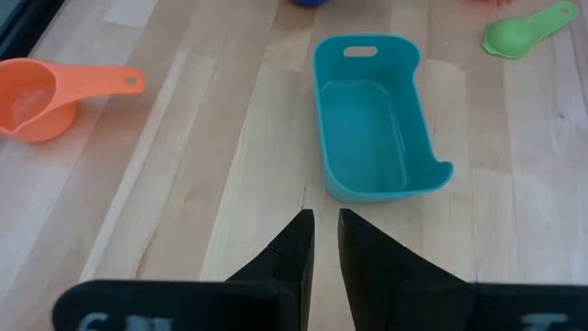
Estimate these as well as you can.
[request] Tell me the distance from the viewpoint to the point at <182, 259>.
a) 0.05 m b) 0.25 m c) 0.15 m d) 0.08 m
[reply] b
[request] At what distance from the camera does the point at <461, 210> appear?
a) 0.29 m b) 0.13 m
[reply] a
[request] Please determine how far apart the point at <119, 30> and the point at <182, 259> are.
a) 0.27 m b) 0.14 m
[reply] a
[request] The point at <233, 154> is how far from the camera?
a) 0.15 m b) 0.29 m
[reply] b
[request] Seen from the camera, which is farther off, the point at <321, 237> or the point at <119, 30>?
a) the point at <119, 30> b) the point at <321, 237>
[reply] a
